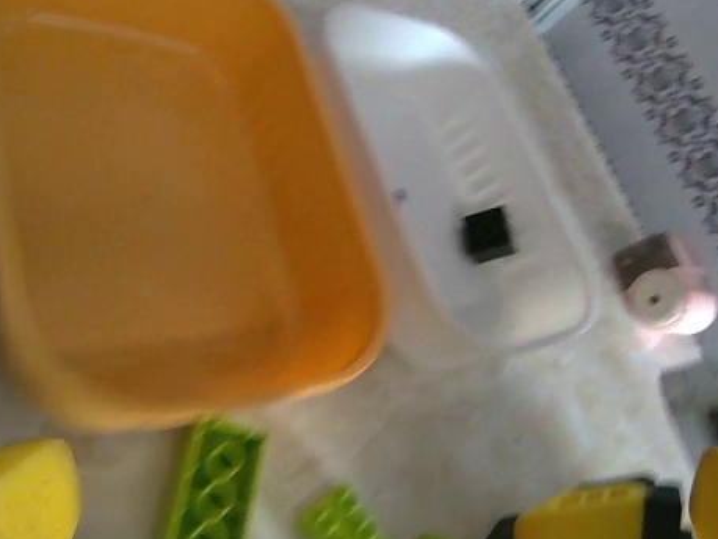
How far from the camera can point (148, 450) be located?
0.266 meters

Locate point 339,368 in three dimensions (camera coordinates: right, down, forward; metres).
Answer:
(-0.008, 0.042, 0.264)

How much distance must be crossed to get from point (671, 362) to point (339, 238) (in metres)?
0.403

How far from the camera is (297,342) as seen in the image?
1.050 ft

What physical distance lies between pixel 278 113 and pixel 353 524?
8.82 inches

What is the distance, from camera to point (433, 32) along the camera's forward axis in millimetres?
440

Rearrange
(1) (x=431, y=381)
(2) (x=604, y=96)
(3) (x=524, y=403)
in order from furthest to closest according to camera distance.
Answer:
(2) (x=604, y=96) → (3) (x=524, y=403) → (1) (x=431, y=381)

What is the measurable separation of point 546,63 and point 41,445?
72.0 cm

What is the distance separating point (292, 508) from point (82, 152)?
0.199 meters

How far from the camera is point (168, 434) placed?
27.4 centimetres

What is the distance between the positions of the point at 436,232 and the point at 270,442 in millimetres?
203

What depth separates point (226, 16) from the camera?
0.359 m

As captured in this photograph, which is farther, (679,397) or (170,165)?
(170,165)

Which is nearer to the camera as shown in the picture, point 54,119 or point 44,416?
point 44,416

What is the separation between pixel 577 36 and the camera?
77.7 cm

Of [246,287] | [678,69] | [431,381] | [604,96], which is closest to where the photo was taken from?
[246,287]

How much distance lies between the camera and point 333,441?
12.63 inches

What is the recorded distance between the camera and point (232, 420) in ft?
0.967

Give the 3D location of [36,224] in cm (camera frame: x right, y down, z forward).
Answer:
(-14.2, -2.0, 27.5)

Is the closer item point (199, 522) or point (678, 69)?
point (199, 522)

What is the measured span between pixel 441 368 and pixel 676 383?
164 mm

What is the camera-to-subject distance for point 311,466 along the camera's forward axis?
0.307 meters

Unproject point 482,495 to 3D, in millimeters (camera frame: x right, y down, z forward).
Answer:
(72, 133, 362)
